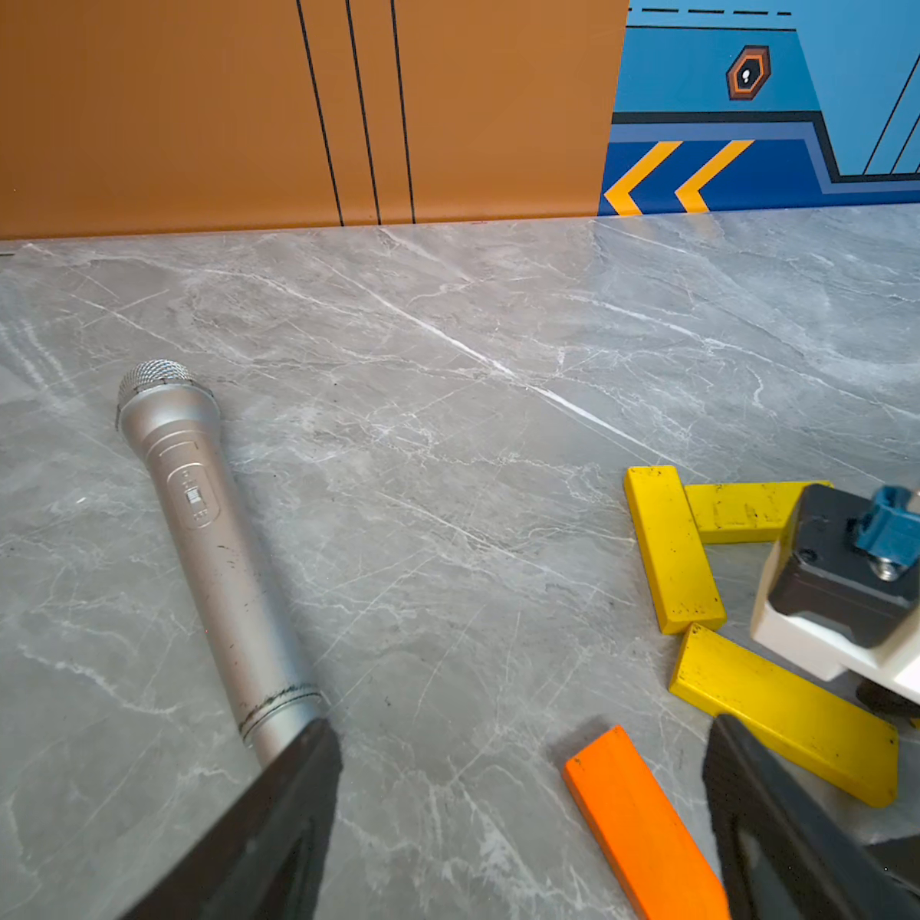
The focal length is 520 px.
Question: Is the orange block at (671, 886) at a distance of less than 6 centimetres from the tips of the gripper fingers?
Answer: No.

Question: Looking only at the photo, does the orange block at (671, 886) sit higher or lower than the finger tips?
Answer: Lower.

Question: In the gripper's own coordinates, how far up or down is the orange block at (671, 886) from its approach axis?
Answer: 12.7 centimetres down.

